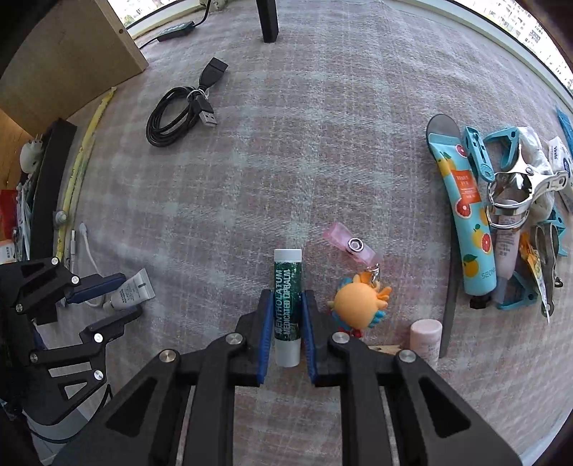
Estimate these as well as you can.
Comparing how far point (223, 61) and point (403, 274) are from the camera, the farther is point (223, 61).
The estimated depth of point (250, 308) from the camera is 132 mm.
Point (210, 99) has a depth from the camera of 148 mm.
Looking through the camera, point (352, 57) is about 130 mm away.
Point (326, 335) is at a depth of 81 mm.
